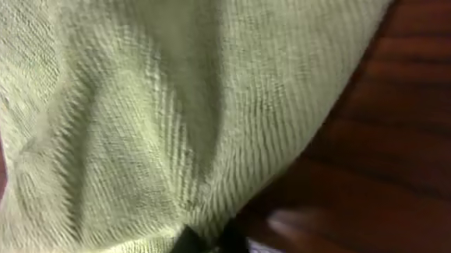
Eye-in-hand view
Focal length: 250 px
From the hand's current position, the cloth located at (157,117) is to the left.
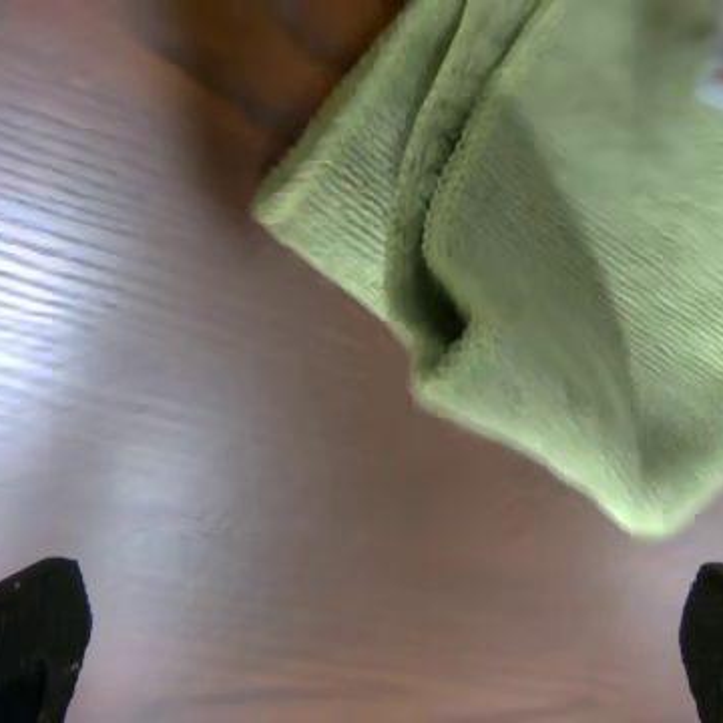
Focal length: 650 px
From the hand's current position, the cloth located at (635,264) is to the right.
